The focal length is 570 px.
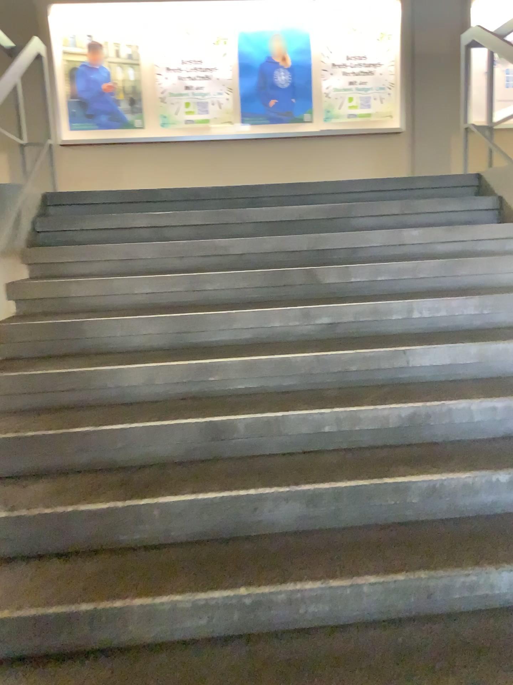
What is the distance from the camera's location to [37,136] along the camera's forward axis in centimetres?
336

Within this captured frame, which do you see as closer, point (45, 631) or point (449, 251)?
point (45, 631)

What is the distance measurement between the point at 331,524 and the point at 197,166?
272 cm

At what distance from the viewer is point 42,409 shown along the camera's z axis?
2.28m

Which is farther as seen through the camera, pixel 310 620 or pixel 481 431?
pixel 481 431

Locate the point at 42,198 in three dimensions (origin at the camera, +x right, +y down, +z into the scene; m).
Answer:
(-1.33, -0.85, 3.54)

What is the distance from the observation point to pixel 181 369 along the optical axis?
2391 millimetres

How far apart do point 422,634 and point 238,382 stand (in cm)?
112

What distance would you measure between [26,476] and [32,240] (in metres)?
1.58

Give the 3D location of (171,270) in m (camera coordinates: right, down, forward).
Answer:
(-0.45, -0.35, 3.04)

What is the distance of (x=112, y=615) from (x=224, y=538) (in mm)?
422

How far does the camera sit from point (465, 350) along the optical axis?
252 cm

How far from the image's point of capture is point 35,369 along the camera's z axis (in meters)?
2.41

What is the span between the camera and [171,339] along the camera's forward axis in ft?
8.34

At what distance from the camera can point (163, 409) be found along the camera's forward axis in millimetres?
2244

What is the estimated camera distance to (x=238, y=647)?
63.3 inches

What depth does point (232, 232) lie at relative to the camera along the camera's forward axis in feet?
10.9

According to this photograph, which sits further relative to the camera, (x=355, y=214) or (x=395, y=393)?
(x=355, y=214)

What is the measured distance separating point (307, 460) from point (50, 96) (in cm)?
281

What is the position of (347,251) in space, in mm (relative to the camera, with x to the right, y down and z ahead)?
(493, -447, 3043)

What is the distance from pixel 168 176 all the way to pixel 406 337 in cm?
203

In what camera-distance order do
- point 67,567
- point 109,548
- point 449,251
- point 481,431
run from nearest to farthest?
point 67,567 < point 109,548 < point 481,431 < point 449,251

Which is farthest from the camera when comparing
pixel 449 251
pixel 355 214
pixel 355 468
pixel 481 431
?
pixel 355 214
